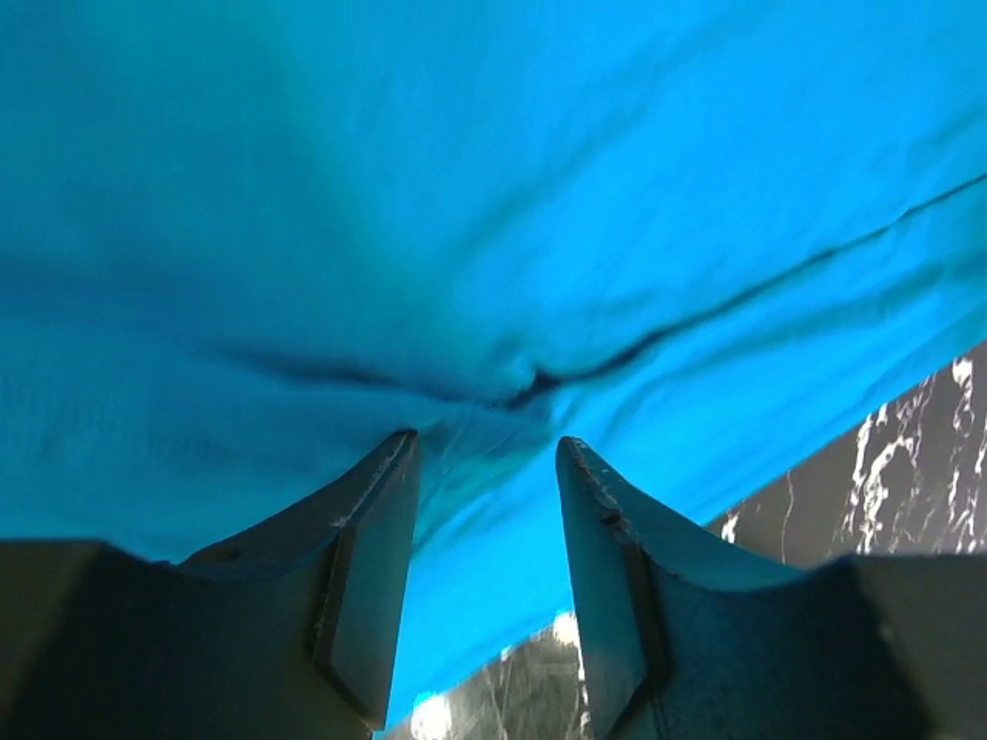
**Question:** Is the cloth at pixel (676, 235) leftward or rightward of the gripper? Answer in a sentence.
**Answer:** Relative to the gripper, the cloth at pixel (676, 235) is on the right.

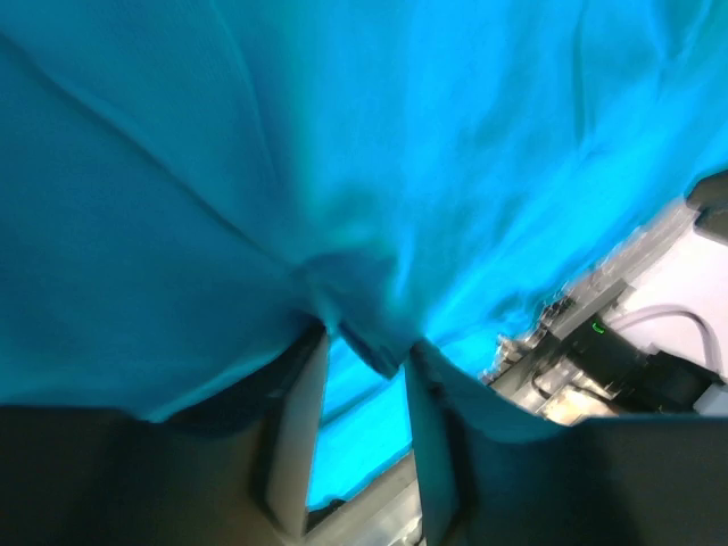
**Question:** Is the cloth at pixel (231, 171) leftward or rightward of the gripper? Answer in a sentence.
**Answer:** Relative to the gripper, the cloth at pixel (231, 171) is on the left.

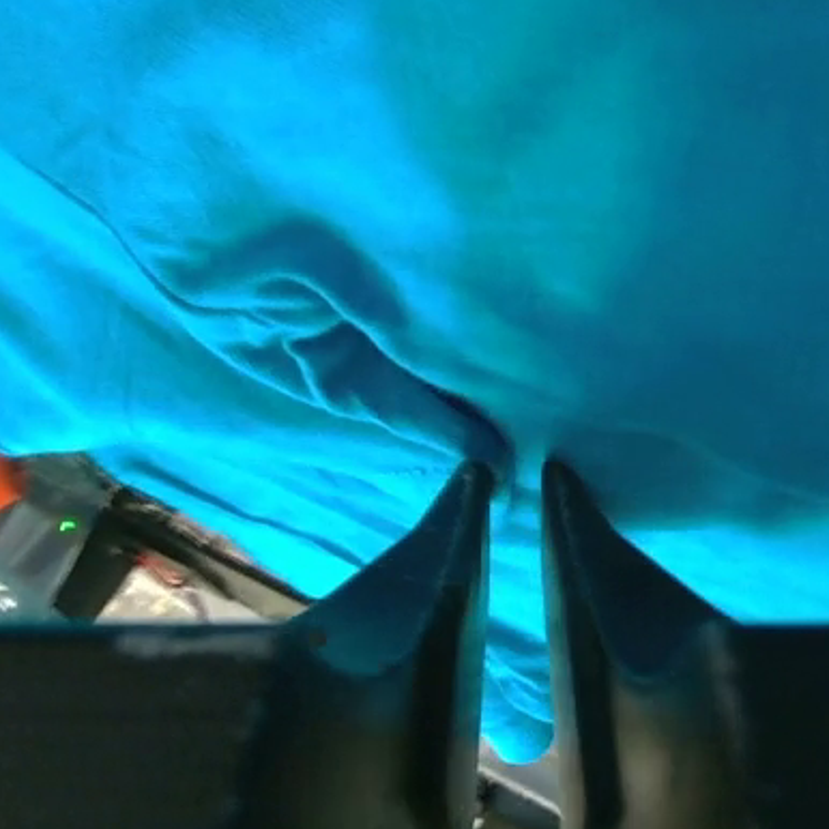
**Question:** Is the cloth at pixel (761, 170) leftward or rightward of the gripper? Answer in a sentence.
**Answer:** Relative to the gripper, the cloth at pixel (761, 170) is on the right.

